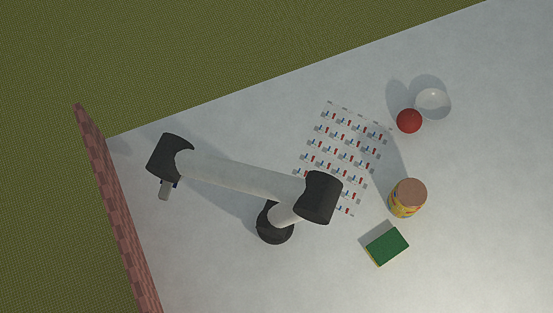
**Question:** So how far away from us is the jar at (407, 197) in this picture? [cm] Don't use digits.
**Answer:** one hundred forty-four centimetres

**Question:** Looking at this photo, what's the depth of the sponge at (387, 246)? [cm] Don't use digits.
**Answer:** one hundred forty-nine centimetres

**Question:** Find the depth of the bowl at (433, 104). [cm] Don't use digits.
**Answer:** one hundred sixty-six centimetres

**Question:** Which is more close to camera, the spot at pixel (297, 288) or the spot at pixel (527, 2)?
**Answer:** the spot at pixel (297, 288)

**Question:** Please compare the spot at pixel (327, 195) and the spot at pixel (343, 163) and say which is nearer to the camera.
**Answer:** the spot at pixel (327, 195)

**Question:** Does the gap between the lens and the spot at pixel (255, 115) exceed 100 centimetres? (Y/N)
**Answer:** Y

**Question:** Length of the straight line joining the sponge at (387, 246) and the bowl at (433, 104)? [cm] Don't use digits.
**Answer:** forty-seven centimetres

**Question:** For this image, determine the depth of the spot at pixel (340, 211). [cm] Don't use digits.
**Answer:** one hundred fifty-five centimetres

